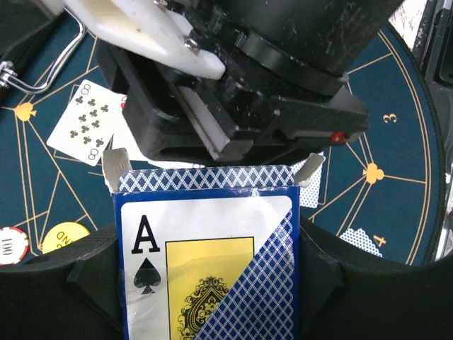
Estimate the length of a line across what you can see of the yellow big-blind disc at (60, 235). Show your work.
Physical size ≈ 4.5 cm
Endpoints: (42, 244), (82, 225)
Apparent size = √((82 - 42)² + (244 - 225)²) = 44 px
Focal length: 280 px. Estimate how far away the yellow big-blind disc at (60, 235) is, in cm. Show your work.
Depth = focal length · physical size / apparent size = 280 · 4.5 / 44 = 28.6 cm
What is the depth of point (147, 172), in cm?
9.8
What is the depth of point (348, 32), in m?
0.08
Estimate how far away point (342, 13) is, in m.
0.07
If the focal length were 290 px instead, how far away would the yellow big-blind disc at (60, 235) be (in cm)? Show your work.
Depth = focal length · physical size / apparent size = 290 · 4.5 / 44 = 29.7 cm
